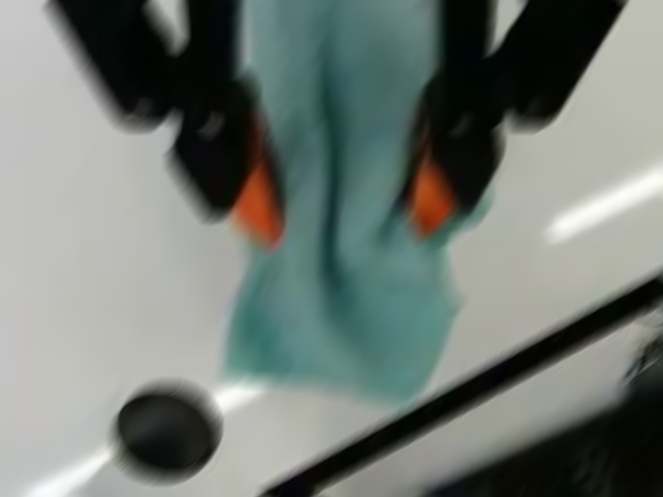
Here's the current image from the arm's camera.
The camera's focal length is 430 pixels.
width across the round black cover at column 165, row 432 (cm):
9
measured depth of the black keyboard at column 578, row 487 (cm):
42
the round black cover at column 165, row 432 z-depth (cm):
39
